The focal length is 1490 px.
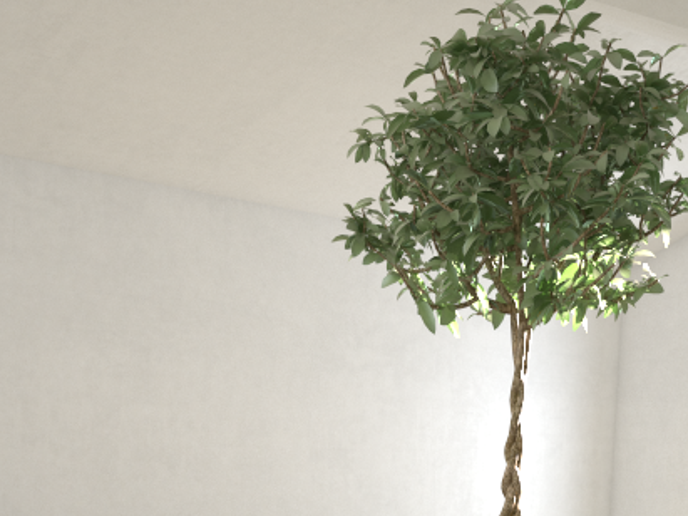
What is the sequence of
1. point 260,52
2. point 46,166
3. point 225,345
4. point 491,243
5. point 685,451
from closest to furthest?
point 491,243 < point 260,52 < point 46,166 < point 225,345 < point 685,451

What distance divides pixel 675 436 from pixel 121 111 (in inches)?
208

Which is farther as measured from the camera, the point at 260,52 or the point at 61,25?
the point at 260,52

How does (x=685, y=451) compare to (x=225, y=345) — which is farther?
(x=685, y=451)

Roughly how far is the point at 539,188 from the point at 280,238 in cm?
745

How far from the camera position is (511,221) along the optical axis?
10.1 feet

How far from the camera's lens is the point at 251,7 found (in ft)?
27.0

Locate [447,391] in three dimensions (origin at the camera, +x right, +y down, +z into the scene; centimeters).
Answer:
(78, 99, 1111)

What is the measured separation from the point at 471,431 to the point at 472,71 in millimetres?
8488

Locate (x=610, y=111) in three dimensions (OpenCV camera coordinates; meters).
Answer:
(0.57, -0.31, 3.26)

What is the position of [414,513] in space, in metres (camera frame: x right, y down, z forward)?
(0.52, 1.87, 10.82)

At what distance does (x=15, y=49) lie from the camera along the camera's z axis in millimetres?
8209

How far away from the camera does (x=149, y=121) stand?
9.07 metres

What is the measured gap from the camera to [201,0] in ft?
26.6

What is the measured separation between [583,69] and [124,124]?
607 cm

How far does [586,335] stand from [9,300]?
197 inches

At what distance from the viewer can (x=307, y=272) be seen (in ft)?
34.2

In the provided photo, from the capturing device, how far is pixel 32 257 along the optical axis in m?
9.17

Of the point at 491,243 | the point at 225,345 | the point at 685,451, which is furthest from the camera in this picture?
the point at 685,451

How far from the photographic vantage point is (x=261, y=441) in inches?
396

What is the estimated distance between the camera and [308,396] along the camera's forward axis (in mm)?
10328

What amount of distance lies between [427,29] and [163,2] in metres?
1.55

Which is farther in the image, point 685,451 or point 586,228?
point 685,451
